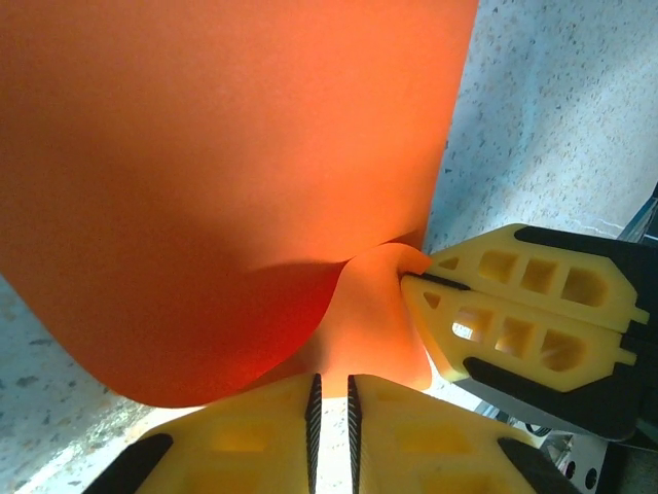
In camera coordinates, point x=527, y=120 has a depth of 16.3 cm.
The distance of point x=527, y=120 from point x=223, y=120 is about 13.8 cm.
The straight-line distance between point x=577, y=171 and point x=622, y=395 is 18.4 cm.
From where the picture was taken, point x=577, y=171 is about 23.9 cm away.
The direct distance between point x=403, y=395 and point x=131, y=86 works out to 7.1 cm.
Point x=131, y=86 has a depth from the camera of 6.1 cm.
